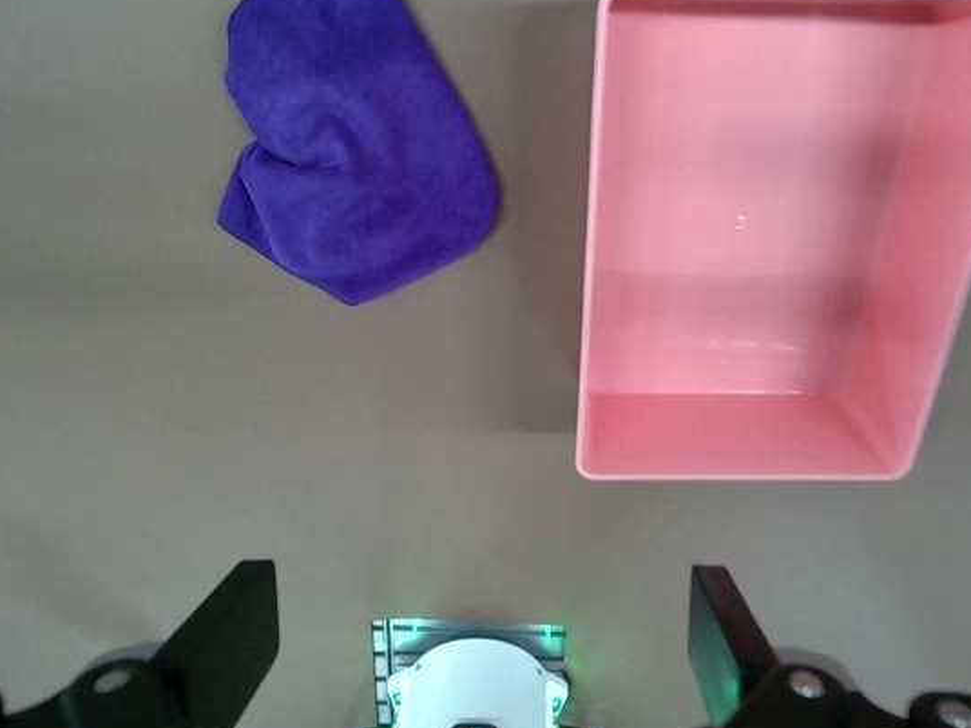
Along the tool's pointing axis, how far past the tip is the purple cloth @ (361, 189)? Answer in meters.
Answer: Around 0.334 meters.
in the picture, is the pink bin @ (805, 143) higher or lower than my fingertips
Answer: Higher.
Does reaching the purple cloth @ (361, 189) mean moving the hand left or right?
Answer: Left.
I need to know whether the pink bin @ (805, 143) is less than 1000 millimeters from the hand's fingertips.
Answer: Yes.
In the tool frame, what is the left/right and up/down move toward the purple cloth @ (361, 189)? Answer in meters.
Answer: 0.107 meters to the left / 0.114 meters up.
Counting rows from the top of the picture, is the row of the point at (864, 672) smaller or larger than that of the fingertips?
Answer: Larger.
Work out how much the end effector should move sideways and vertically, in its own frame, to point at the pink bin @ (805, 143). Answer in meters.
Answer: 0.201 meters to the right / 0.146 meters up.
